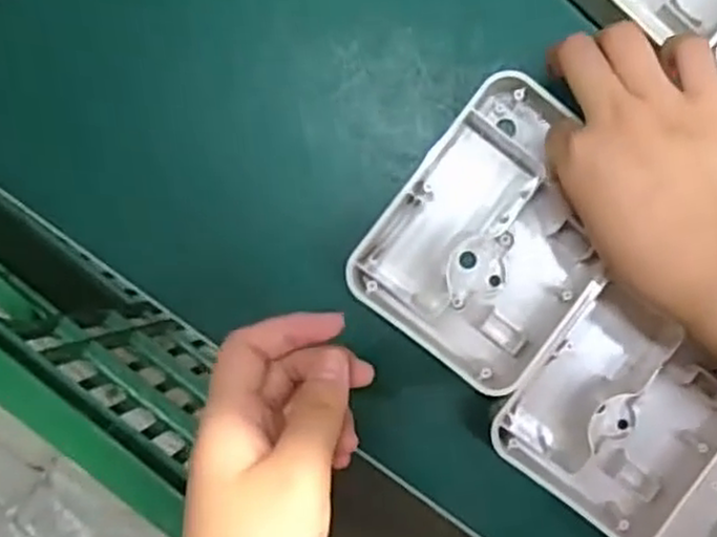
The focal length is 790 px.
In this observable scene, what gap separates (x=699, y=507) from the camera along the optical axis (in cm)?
38.5

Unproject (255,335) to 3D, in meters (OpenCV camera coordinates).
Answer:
(-0.037, 0.026, 0.312)

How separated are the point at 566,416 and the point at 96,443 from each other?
216mm

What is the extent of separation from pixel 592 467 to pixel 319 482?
178 mm

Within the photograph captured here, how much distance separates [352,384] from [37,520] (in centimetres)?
46.7

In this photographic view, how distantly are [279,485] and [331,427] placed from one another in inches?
1.11

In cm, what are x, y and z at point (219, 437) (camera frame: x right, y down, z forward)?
(-4.6, 5.9, 28.3)

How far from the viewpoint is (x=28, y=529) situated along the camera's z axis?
67.1cm

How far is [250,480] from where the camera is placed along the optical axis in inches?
10.80

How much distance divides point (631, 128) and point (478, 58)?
11.4cm

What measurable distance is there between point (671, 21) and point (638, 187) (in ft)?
0.403

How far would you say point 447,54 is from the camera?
1.292 ft

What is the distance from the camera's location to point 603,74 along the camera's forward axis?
0.309m

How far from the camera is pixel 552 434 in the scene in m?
0.391

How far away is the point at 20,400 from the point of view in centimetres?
35.2

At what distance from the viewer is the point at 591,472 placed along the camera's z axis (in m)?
0.391

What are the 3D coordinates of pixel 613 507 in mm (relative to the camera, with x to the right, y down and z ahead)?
(129, 121, 382)

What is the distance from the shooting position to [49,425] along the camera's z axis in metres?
0.351
